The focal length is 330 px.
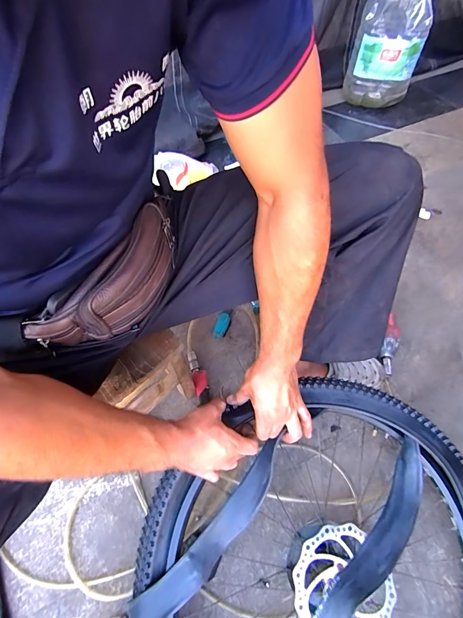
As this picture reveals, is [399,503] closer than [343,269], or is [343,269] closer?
[343,269]

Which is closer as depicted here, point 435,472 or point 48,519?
point 435,472

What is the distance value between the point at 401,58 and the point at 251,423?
1.51 metres

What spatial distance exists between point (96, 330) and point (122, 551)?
19.78 inches

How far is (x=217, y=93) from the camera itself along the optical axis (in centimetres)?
24.8

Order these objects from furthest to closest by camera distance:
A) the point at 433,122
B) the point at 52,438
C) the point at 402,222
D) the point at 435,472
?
the point at 433,122, the point at 435,472, the point at 402,222, the point at 52,438

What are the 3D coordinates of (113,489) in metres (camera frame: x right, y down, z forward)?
(-0.243, 0.371, 0.681)

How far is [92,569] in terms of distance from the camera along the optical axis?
60.7cm

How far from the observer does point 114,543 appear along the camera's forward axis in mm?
630

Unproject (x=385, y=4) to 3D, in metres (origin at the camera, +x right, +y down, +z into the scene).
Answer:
(0.569, -1.124, 1.190)

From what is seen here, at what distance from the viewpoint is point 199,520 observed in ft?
2.09

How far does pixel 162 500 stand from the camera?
0.52 metres

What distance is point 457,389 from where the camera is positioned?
2.539 feet

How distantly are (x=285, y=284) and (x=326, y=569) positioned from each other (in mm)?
433

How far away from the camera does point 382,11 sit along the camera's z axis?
120.0cm

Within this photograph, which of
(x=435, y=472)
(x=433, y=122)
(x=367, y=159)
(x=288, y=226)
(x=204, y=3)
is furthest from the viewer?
(x=433, y=122)

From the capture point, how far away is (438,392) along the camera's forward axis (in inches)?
30.31

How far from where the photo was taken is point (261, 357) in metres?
0.48

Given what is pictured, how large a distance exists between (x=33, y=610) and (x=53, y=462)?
522mm

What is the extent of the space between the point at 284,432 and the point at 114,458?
11.23 inches

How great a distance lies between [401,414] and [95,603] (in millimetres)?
634

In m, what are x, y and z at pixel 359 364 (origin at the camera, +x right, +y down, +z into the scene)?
(0.292, 0.125, 0.747)
